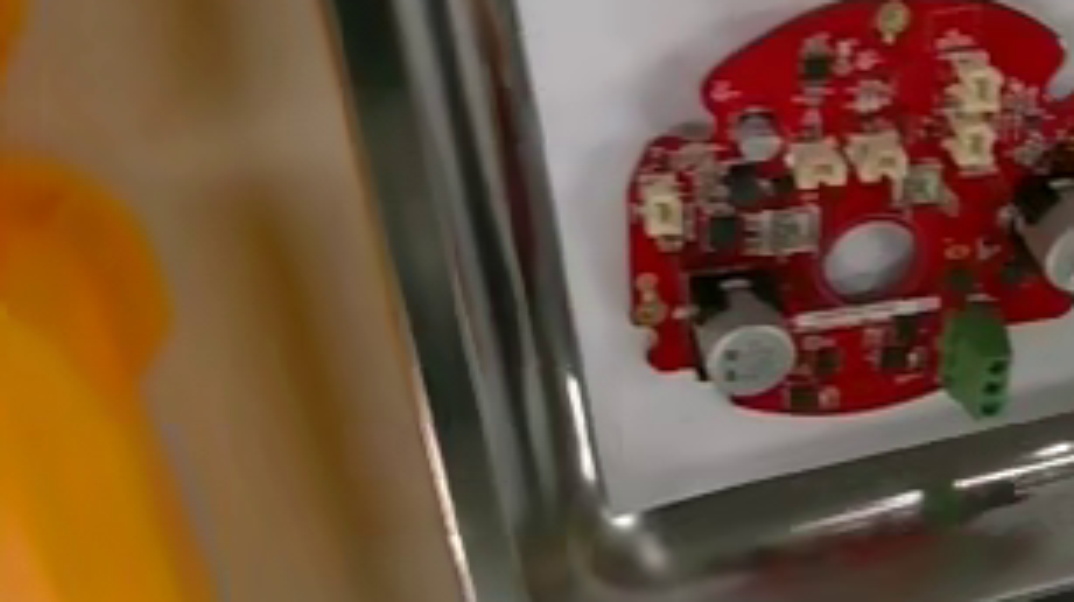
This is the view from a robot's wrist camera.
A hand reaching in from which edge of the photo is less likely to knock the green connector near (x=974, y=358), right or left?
left

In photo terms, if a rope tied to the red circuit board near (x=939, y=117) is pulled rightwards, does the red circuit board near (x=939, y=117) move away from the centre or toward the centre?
away from the centre

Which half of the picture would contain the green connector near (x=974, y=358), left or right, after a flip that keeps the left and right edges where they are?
right

